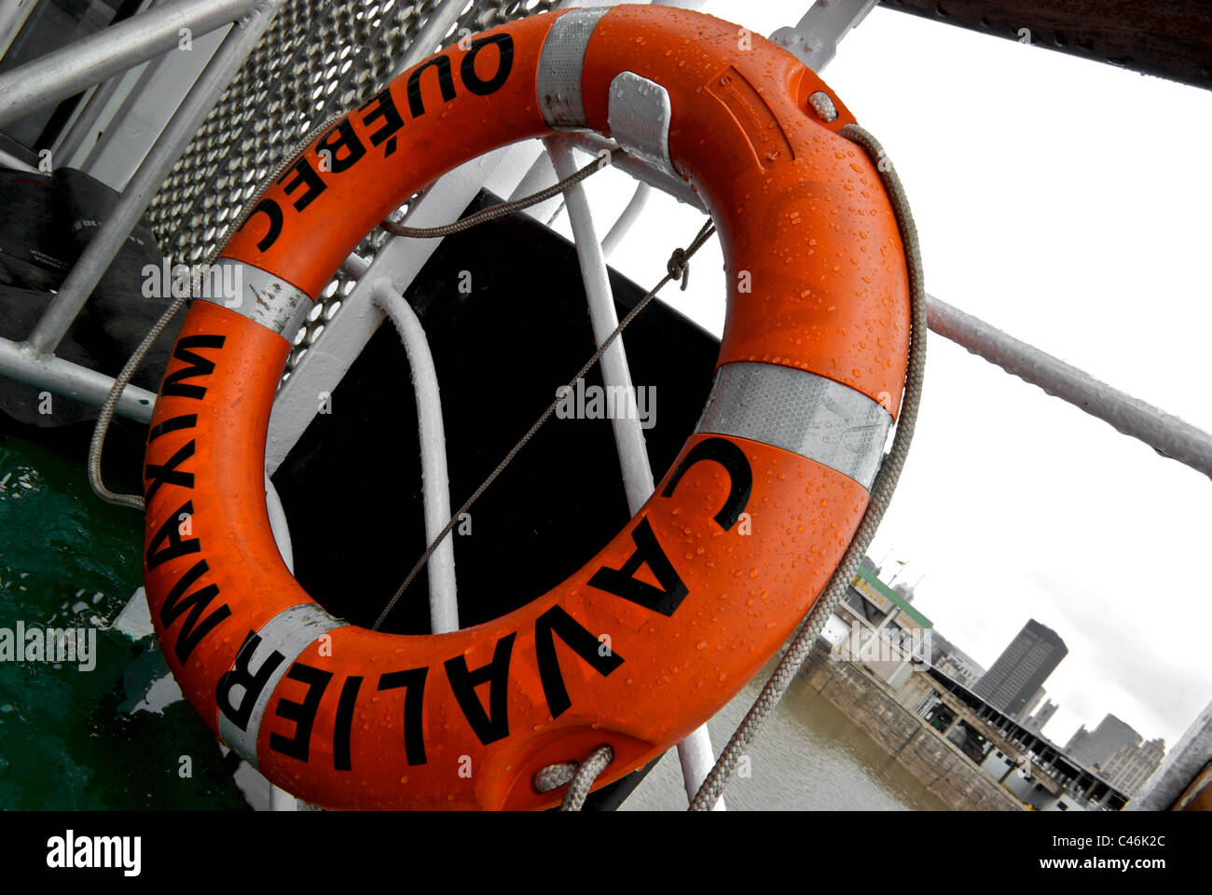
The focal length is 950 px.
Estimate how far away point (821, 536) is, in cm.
71.6
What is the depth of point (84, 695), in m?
1.090
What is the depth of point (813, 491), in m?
0.717
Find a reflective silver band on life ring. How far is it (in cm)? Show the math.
Position in the image: (799, 418)
Edge pixels: (711, 388), (884, 442)
Span in the image = sqrt((884 - 711)^2 + (442 - 388)^2) = 181 px
Real span ≈ 14.0 cm
Distance = focal length * real span / span in the image = 950 * 14.0 / 181 = 73.5 cm
